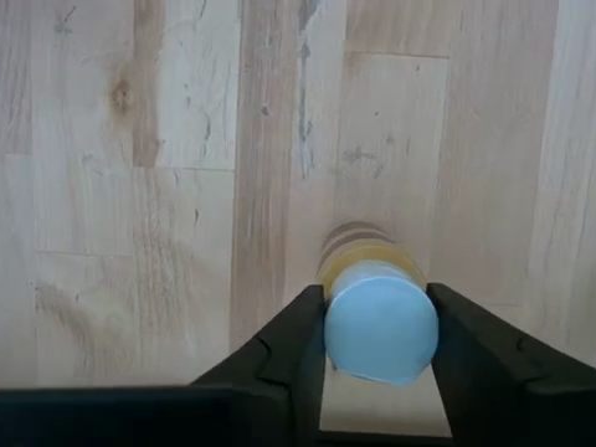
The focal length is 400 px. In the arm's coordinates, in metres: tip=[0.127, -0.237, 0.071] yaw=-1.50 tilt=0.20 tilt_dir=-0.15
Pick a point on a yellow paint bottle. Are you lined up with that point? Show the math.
Yellow paint bottle: at (383, 338)
Where the gripper would land: (371, 297)
Gap right in the image ≈ 0.001 m
Gap up in the image ≈ -0.005 m
Image right, in the arm's axes = (cos(yaw), sin(yaw)) = (cos(-1.50), sin(-1.50)) = (0.071, -0.997)
Image up, in the arm's axes = (-sin(yaw), cos(yaw)) = (0.997, 0.071)
Move = gap right × image right + gap up × image up = 0.001 × (0.071, -0.997) + (-0.005) × (0.997, 0.071) = (-0.005, -0.001) m
New position = tip + move = (0.127, -0.237) + (-0.005, -0.001) = (0.122, -0.238) m
Length of the move = √((-0.005)² + (-0.001)²) = 0.005 m
Lined up (within 0.02 m)? 0.005 < 0.02, so yes
